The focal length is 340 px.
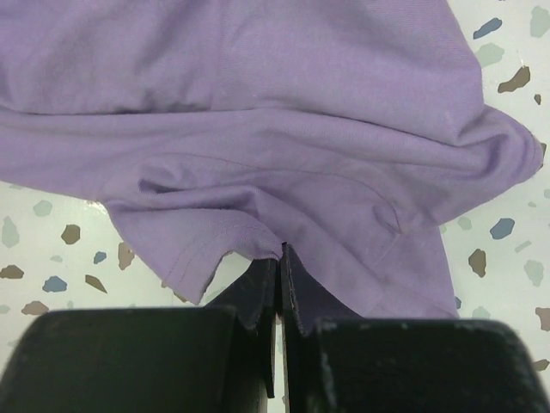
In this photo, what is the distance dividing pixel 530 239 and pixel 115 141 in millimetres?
260

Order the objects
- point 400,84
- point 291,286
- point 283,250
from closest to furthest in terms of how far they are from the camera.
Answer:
point 291,286, point 283,250, point 400,84

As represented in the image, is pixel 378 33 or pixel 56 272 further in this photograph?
pixel 56 272

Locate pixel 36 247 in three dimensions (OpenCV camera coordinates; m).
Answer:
(-0.171, 0.025, 0.232)

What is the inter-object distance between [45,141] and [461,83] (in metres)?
0.225

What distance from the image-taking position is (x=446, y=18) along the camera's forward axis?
0.478 ft

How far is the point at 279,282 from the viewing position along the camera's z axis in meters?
0.100

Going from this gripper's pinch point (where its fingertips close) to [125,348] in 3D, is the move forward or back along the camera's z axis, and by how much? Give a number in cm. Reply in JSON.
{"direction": "back", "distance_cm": 11.8}

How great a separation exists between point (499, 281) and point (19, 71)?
0.311 meters

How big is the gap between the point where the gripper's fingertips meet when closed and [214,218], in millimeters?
42

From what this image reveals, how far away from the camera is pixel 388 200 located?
0.652ft

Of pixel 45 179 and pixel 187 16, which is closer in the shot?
pixel 187 16

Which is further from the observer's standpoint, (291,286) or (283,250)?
(283,250)

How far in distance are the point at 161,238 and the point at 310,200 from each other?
0.284ft

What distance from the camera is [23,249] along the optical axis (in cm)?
23.3

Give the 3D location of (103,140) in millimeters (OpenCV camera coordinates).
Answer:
(-103, -41, 194)

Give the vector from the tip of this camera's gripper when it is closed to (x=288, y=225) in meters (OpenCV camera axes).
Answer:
(0.005, -0.010, 0.042)

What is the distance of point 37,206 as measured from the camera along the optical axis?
0.225 metres

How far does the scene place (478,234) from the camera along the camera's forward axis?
0.213 m

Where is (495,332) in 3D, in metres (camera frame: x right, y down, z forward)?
(0.021, 0.012, 0.032)

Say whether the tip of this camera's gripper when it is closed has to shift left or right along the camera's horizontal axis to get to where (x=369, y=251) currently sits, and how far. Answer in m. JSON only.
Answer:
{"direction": "right", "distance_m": 0.057}

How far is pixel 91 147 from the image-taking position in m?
0.196

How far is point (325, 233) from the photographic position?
202 millimetres

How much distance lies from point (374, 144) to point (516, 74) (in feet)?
0.334

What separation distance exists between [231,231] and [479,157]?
0.400 ft

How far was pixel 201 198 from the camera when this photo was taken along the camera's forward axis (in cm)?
18.1

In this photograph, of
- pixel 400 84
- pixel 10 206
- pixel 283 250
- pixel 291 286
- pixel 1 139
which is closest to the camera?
pixel 291 286
